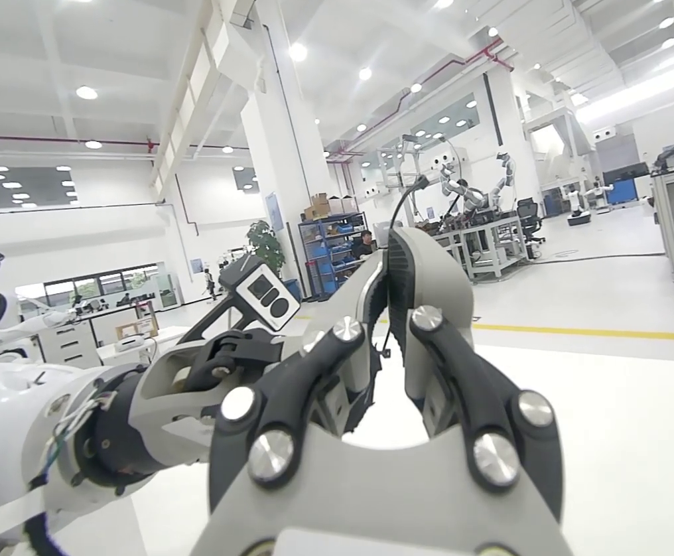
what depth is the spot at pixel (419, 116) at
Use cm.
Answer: ~625.0 cm
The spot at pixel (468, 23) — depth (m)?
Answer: ~3.906 m
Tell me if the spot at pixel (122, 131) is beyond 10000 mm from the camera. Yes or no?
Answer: no
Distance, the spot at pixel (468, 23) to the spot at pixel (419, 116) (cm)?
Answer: ~235.4 cm
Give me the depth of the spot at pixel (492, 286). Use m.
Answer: ~3.426 m
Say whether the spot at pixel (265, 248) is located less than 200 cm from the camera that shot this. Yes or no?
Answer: no
